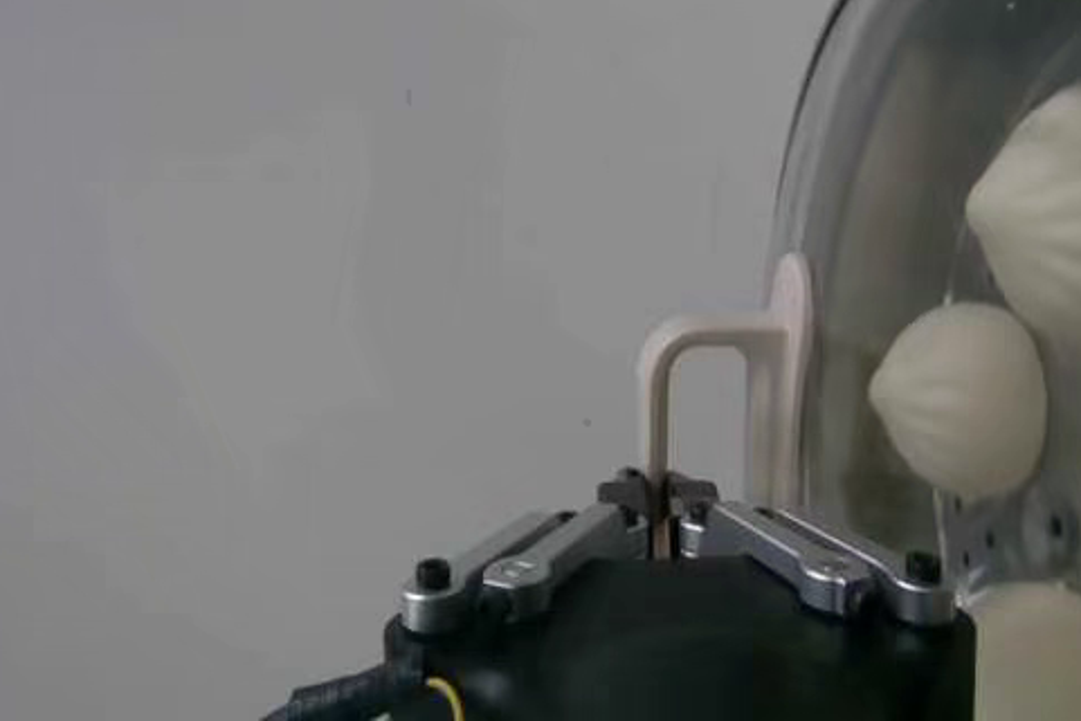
Edge to edge, how wide is the steamed baozi? A rough figure will do. Tell me briefly.
61 mm, roughly.
Can you estimate how far the cover located at (1012, 254) is from the steamed baozi located at (960, 398)? A rough figure will do. Tell me briefly.
Around 68 mm.
Check which of the steamed baozi and the cover is farther from the camera. Tell me briefly.
I think the steamed baozi.
